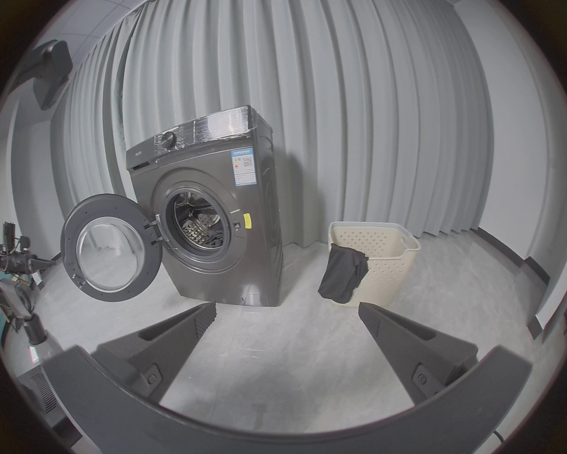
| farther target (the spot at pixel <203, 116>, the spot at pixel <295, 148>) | The spot at pixel <295, 148> |
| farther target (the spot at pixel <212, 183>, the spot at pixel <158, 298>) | The spot at pixel <158, 298> |
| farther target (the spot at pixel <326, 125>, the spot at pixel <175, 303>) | The spot at pixel <326, 125> |
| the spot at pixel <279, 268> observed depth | 83.0 centimetres |
